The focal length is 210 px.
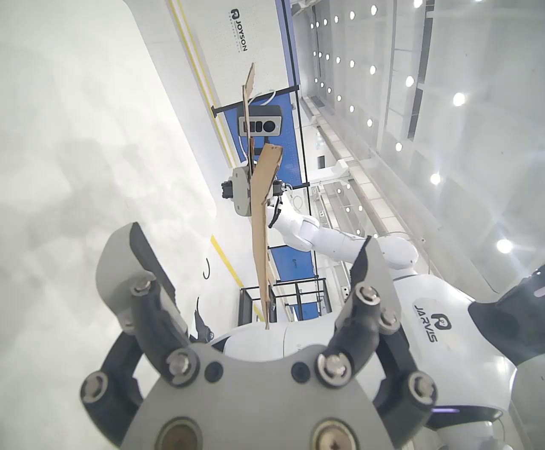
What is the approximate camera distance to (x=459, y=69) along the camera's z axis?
2.445 meters

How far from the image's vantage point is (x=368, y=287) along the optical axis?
84 mm

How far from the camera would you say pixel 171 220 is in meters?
0.464

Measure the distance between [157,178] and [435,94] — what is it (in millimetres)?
4332

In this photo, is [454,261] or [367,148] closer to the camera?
[454,261]

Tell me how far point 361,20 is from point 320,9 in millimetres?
1384

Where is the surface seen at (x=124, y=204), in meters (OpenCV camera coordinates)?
(-0.228, -0.041, 0.335)

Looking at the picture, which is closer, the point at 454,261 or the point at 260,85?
the point at 260,85

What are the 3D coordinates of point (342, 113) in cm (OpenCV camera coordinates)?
(238.8, -334.8, 579.2)

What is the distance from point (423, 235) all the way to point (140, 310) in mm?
5182

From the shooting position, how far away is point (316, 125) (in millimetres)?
5868

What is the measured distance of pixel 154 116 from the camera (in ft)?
1.485

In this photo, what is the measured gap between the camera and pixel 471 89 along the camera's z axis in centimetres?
238.3

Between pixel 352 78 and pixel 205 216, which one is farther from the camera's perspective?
pixel 352 78

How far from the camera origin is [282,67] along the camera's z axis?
2.398m

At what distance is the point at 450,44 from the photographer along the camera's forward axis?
7.960ft

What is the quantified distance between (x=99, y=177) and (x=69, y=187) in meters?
0.054

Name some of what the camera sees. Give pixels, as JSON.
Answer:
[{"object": "carton", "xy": [261, 220]}]
